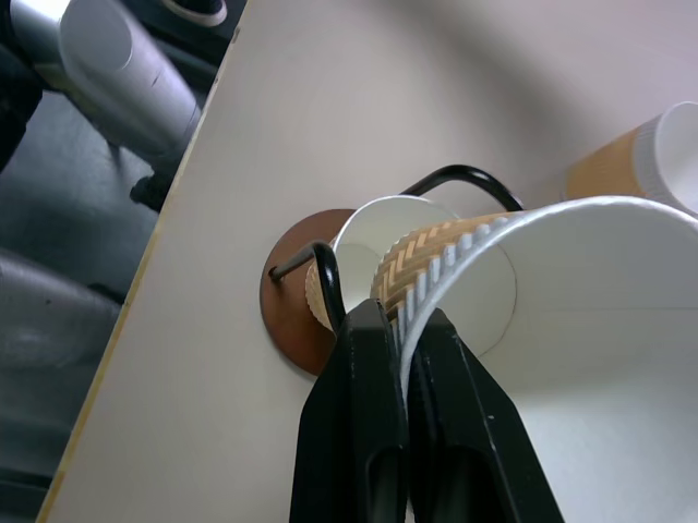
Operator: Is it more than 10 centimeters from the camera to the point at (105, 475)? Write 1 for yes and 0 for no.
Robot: 1
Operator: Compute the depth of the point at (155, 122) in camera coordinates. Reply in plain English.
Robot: It's 40.8 centimeters away.
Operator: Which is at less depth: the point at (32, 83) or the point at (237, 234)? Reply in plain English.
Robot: The point at (237, 234), it seems.
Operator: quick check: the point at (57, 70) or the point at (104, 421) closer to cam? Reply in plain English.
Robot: The point at (104, 421) is the nearer one.
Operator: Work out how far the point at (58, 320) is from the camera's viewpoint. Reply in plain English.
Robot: Depth: 35.2 centimeters.
